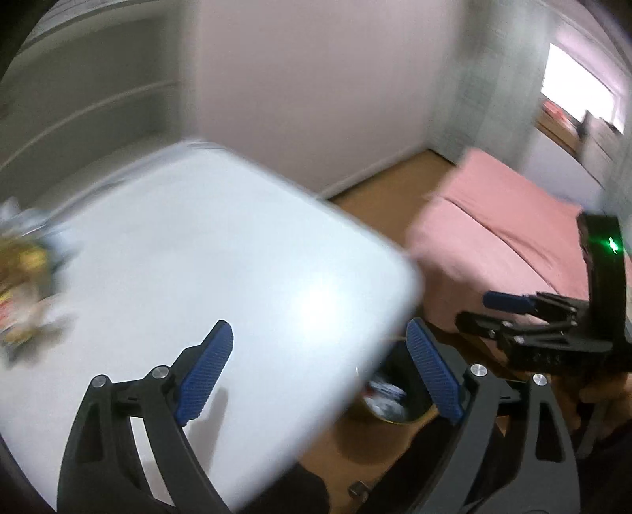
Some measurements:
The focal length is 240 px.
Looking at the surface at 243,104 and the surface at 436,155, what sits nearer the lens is the surface at 243,104.
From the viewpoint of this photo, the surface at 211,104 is 52.8 cm away.
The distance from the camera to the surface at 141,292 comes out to 16.8 cm.
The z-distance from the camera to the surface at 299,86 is 71.7 cm.
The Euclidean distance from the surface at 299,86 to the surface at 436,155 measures 252.7 cm.
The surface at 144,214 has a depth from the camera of 23.2 cm.
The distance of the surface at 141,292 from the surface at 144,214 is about 11.6 cm.
